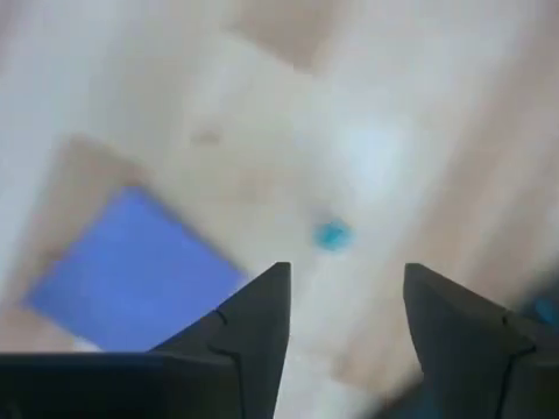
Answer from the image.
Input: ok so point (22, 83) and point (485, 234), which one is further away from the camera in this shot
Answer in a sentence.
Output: Of point (22, 83) and point (485, 234), the more distant from the viewpoint is point (485, 234).
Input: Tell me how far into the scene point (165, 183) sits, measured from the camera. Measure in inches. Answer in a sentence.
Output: The z-distance from the camera to point (165, 183) is 7.5 in.
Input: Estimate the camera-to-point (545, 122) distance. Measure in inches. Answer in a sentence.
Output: Point (545, 122) lies at roughly 8.2 in from the camera.
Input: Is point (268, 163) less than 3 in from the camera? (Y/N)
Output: N
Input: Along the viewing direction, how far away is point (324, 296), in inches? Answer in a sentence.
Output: Along the camera's viewing axis, point (324, 296) is 8.4 in out.
